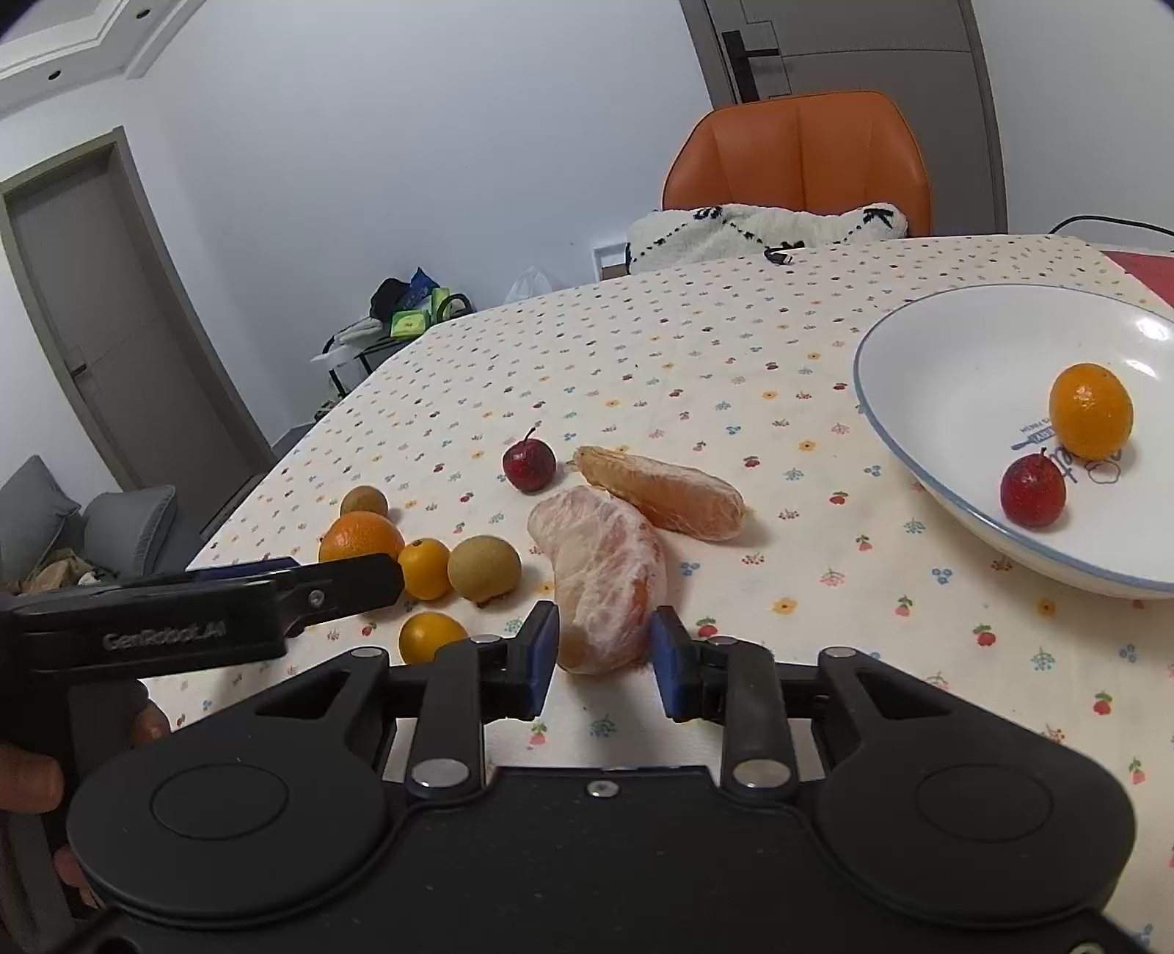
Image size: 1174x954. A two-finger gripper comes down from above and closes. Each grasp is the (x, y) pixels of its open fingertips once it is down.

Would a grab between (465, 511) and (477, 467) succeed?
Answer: No

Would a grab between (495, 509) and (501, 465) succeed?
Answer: No

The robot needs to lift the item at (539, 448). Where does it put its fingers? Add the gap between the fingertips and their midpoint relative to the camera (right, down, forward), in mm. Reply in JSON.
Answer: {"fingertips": [[538, 514], [555, 437]], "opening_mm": 63, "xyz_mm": [-26, -6, 263]}

